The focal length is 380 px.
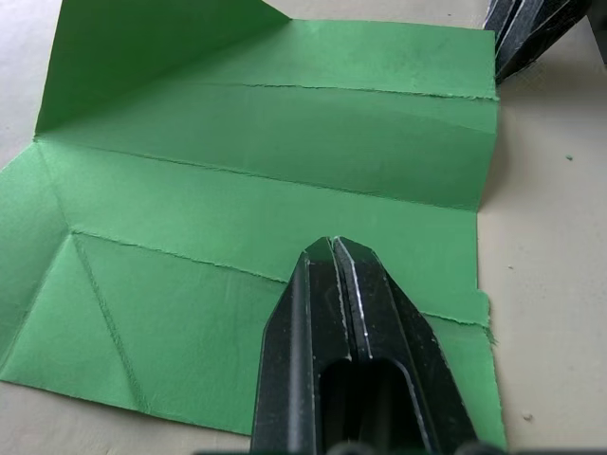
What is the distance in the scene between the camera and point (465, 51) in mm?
129

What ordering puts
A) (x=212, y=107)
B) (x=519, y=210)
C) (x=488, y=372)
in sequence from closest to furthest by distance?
(x=488, y=372) → (x=519, y=210) → (x=212, y=107)

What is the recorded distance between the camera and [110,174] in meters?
0.118

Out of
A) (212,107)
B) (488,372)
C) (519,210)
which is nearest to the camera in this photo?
(488,372)

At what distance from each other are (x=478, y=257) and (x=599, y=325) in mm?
32

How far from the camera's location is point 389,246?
4.01 inches

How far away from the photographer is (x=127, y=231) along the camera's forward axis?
0.106 meters

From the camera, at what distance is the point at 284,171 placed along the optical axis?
11.7cm

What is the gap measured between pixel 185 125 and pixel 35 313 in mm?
72

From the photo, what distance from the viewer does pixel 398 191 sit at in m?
0.111

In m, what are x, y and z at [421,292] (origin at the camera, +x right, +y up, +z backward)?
(0.029, -0.016, -0.093)

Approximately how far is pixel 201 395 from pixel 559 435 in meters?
0.080

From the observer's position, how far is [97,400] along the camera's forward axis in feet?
0.281

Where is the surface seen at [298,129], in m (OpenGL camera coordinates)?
(-0.002, 0.033, -0.125)

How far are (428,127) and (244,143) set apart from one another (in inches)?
2.32

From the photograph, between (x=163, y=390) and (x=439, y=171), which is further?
(x=439, y=171)

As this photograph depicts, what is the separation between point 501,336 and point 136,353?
0.090 meters

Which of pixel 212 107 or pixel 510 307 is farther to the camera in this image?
pixel 212 107

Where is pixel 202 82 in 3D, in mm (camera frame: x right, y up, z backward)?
(-38, 54, -139)

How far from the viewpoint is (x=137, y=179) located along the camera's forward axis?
117 millimetres

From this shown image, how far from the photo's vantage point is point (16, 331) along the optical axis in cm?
9.5

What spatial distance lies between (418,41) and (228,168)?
8.2 centimetres

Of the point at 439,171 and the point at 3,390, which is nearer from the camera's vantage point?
the point at 3,390
